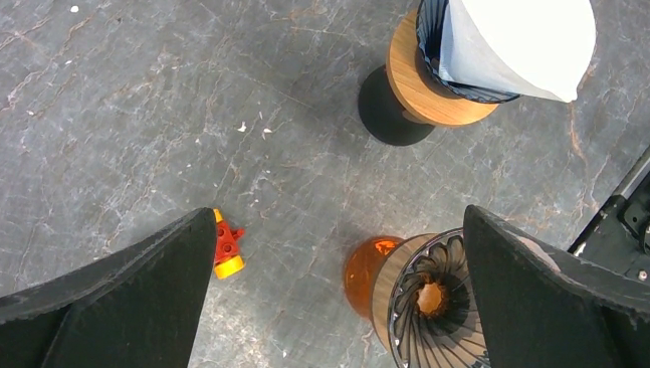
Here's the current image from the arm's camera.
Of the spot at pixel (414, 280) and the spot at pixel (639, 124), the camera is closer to the spot at pixel (414, 280).
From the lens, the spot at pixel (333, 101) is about 462 mm away.
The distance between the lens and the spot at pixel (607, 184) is 500 mm.
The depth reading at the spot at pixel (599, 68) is 513 mm.
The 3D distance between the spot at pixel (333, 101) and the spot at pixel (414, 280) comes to 227 mm.
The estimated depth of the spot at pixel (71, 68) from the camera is 428 mm.
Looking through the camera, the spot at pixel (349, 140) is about 461 mm away.
